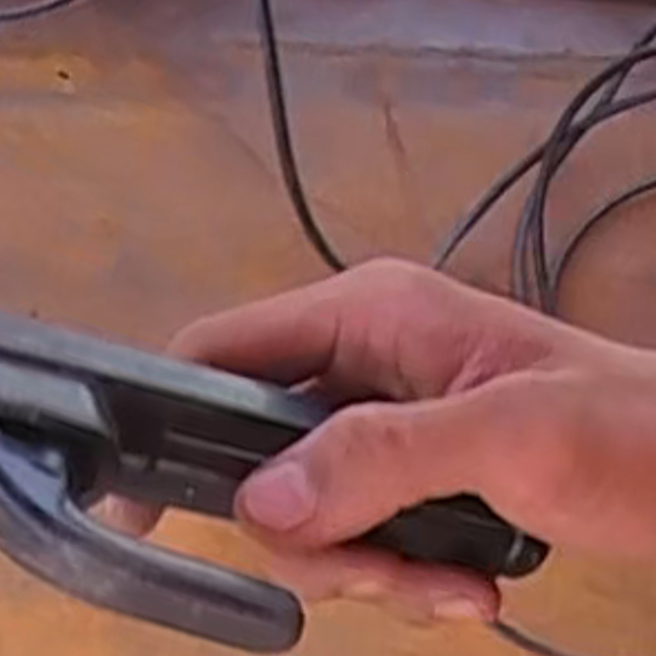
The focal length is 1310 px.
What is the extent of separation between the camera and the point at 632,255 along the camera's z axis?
2.025 ft

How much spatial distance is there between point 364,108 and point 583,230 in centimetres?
11.9

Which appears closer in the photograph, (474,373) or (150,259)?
(474,373)

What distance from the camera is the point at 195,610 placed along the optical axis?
0.236 m

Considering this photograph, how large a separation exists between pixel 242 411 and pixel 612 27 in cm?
48.5

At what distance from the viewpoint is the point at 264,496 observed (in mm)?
263

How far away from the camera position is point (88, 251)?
1.937ft

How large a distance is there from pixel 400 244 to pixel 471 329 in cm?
33.1

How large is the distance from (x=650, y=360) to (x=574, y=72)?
393 mm

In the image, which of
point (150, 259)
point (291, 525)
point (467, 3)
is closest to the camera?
point (291, 525)

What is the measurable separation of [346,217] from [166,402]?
1.185 feet

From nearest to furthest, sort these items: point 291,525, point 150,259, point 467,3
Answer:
point 291,525 → point 150,259 → point 467,3

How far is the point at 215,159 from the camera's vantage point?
0.622 metres

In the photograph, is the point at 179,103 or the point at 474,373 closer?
the point at 474,373

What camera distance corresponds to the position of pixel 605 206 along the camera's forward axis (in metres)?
0.630

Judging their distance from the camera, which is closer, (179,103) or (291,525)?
(291,525)

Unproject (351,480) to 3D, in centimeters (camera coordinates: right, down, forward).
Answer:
(0.4, 2.9, 25.9)

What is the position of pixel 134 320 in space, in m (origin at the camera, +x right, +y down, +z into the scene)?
(-0.086, -0.004, 0.584)

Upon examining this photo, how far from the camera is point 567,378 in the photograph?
276 millimetres

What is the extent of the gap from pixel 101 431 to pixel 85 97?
0.419m

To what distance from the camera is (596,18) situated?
0.694 meters

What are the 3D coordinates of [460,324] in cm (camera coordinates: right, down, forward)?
(2.8, -0.1, 28.8)

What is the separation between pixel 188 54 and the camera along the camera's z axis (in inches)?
25.78
